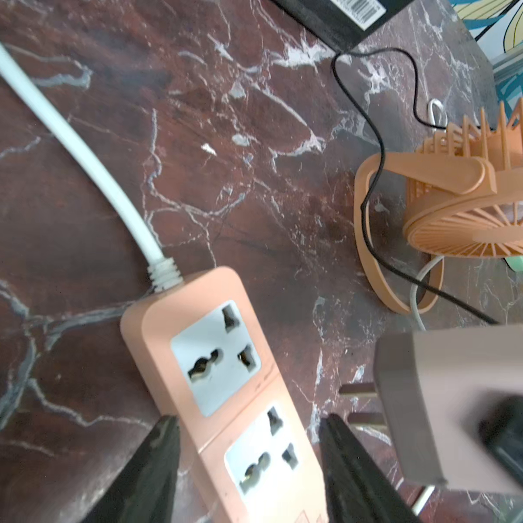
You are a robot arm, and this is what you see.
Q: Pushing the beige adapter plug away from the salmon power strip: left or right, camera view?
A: right
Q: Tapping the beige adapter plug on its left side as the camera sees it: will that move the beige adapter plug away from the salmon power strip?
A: yes
